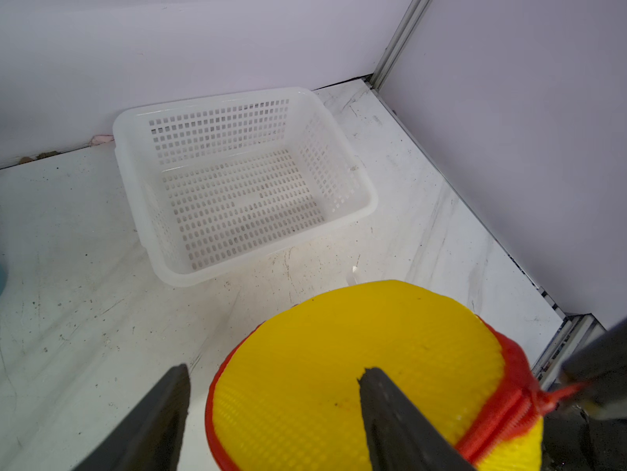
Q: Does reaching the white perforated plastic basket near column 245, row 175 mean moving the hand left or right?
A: left
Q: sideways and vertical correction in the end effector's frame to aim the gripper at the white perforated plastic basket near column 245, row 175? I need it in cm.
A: 6.6 cm left, 5.2 cm down
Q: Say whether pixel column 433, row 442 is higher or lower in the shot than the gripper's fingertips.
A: lower
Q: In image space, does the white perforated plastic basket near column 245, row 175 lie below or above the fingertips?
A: above
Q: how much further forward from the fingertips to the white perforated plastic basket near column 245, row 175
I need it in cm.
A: 44.0 cm
